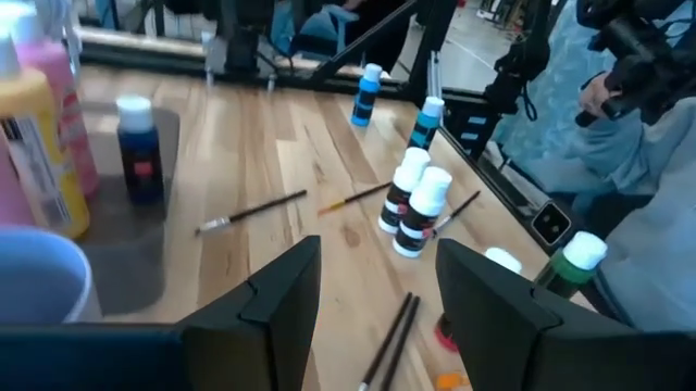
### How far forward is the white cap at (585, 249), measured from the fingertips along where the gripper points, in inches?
Roughly 6.8 in.

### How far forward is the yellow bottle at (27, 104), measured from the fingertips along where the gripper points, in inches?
Roughly 5.6 in.

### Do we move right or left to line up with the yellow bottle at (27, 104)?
left

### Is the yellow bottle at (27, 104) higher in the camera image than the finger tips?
Yes.

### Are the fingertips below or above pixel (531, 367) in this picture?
Above.

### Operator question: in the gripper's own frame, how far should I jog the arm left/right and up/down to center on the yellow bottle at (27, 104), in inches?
8.9 in to the left, 1.4 in up.

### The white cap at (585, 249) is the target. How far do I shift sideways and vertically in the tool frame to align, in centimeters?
19.3 cm to the right, 8.9 cm down.

